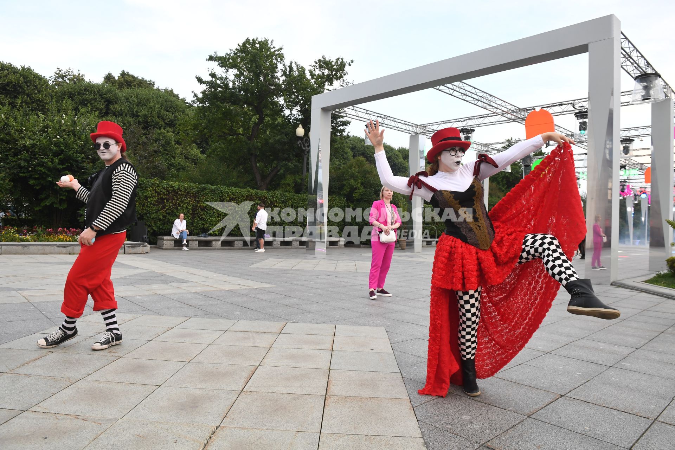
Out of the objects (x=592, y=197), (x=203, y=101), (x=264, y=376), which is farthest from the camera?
(x=203, y=101)

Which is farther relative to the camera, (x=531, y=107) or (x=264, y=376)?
(x=531, y=107)

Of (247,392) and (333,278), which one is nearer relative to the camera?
(247,392)

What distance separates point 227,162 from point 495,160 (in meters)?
23.2

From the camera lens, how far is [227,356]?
3.56 meters

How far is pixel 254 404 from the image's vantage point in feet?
8.61

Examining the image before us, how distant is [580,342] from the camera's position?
4402mm

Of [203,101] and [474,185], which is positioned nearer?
[474,185]

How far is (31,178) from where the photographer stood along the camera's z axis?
14031 mm

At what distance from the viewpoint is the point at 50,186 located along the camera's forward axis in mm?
14344

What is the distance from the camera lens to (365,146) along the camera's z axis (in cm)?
5006

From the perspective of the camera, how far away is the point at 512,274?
120 inches

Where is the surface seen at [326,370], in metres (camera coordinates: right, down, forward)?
(-0.09, 1.13, 3.30)

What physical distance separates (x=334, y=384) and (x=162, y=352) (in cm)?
160

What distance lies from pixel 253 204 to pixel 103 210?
15.3m

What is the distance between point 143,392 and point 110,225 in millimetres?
1531

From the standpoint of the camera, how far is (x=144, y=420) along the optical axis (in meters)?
2.36

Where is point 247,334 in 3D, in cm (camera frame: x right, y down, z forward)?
(-91, 111, 429)

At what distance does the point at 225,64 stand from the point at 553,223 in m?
22.9

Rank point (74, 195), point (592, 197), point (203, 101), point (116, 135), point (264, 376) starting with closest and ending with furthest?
1. point (264, 376)
2. point (116, 135)
3. point (592, 197)
4. point (74, 195)
5. point (203, 101)

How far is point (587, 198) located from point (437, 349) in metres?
7.91

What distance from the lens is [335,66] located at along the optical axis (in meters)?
23.7

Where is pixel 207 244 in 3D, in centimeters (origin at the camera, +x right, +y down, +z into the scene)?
(-512, 77, 1667)
